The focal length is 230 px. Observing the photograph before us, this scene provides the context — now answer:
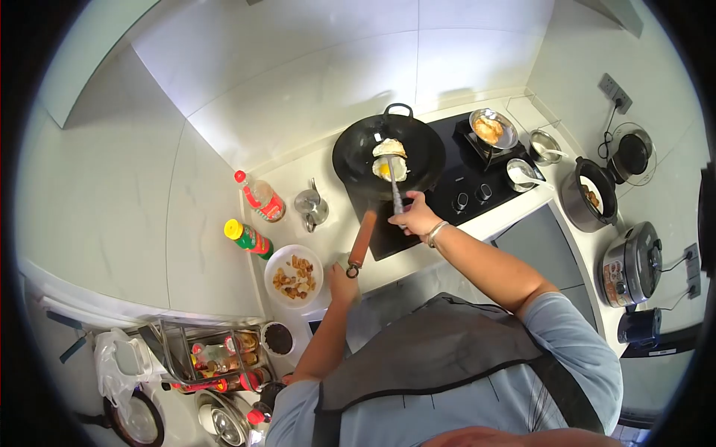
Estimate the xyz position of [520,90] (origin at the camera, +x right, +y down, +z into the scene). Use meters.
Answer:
(0.867, -0.735, 0.921)

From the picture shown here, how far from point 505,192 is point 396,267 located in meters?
0.50

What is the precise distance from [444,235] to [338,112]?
24.60 inches

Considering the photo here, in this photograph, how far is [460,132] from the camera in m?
0.83

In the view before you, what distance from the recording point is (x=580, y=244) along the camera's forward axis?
618 millimetres

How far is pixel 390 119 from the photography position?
2.405ft

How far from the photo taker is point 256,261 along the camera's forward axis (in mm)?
766

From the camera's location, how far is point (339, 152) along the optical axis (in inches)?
26.82

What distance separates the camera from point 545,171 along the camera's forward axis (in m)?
0.75

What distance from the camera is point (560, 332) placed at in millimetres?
182

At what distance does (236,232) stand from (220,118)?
0.42 meters

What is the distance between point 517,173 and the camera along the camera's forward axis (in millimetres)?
720

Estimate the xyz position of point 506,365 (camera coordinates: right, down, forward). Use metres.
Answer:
(0.152, 0.157, 0.178)

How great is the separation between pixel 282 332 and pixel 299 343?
6.3cm

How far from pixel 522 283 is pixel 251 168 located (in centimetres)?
97.8

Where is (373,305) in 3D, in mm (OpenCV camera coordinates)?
(40, 526, 1368)

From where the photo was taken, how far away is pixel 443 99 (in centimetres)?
90.4
